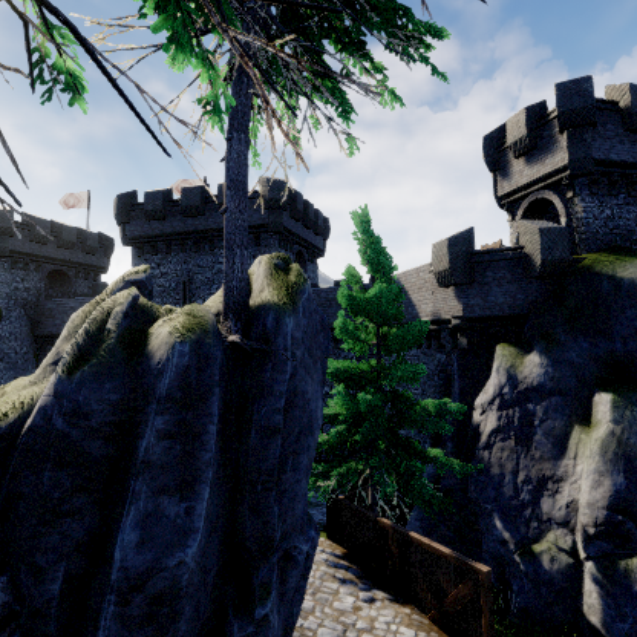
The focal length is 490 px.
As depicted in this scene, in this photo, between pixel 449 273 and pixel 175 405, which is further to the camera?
pixel 449 273

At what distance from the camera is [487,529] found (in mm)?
15034

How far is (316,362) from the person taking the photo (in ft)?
18.5

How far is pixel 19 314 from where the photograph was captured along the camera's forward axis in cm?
3669

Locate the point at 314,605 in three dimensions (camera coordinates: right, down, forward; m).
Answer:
(-0.02, 6.29, 11.24)

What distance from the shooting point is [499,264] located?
18142 millimetres

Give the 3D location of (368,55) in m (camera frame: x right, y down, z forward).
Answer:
(0.84, -4.34, 7.79)

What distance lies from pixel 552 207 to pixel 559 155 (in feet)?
14.3

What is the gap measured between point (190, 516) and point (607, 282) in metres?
16.8

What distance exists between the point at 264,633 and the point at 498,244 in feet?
69.6

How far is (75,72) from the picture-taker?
3325 millimetres

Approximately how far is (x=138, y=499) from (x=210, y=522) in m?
0.71

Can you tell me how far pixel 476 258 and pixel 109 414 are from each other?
16520 mm

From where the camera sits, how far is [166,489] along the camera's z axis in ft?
13.1

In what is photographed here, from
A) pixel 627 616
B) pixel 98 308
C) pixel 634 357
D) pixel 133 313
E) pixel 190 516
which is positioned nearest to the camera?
pixel 190 516

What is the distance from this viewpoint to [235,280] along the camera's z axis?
542 centimetres

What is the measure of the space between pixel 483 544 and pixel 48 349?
34.4 m

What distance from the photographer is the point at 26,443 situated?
420 cm

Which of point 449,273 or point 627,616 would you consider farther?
point 449,273

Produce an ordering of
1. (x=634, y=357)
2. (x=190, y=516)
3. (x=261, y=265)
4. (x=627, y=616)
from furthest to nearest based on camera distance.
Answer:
1. (x=634, y=357)
2. (x=627, y=616)
3. (x=261, y=265)
4. (x=190, y=516)

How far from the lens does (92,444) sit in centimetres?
425

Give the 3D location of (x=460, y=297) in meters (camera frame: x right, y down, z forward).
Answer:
(5.68, -0.86, 19.01)
